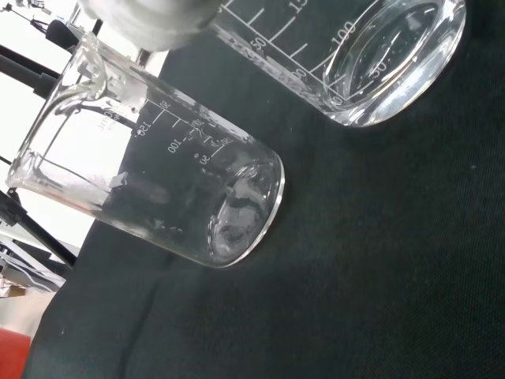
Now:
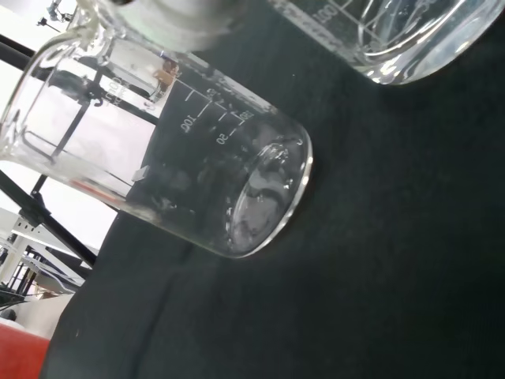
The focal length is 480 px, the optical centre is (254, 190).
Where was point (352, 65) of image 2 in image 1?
[318, 109]
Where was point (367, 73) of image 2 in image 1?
[331, 116]
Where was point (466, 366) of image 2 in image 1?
[397, 363]
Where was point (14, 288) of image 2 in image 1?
out of view
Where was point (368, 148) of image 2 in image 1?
[331, 179]
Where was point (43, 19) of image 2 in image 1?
[8, 4]
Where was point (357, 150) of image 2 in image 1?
[322, 180]
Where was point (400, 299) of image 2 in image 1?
[352, 309]
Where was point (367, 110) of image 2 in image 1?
[331, 145]
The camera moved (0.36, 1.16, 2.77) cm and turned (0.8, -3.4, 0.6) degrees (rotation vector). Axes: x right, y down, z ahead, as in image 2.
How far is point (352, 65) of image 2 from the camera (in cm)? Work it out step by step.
In image 1: (318, 109)
Lens distortion: small
With the camera's turn undone = (318, 109) rotated by (-0.8, 3.4, -0.6) degrees = (346, 114)
Shift in y = 114 - 65 = 49 px
Pixels from centre = 114 - 190 = -76 px
Depth = (focal length * move down - pixels from centre * move ahead) / shift = (480 * 1.16 - (-76) * 2.77) / 49 = (556.8 - (-210.52)) / 49 = 767.32 / 49 = 15.7 cm
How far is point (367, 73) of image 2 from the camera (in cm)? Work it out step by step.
In image 1: (331, 116)
Lens distortion: small
With the camera's turn undone = (331, 116) rotated by (-0.8, 3.4, -0.6) degrees = (360, 121)
Shift in y = 121 - 73 = 48 px
Pixels from centre = 121 - 190 = -69 px
Depth = (focal length * move down - pixels from centre * move ahead) / shift = (480 * 1.16 - (-69) * 2.77) / 48 = (556.8 - (-191.13)) / 48 = 747.93 / 48 = 15.6 cm
